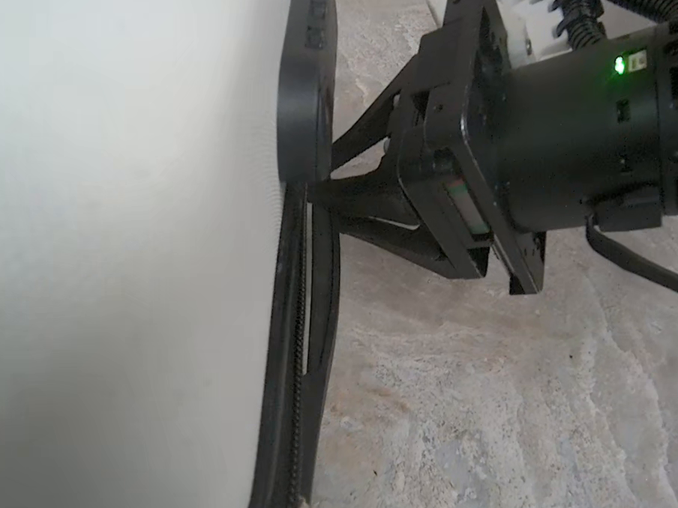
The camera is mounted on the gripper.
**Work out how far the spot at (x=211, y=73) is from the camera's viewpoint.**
Around 0.067 m.

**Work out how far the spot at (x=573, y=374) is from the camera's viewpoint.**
Around 0.264 m.

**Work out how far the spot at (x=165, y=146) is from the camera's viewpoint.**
Around 0.061 m.

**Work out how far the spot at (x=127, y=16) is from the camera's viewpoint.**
Around 0.058 m.

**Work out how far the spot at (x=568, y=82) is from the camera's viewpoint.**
Around 0.164 m.

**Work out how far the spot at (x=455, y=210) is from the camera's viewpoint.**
Around 0.164 m.

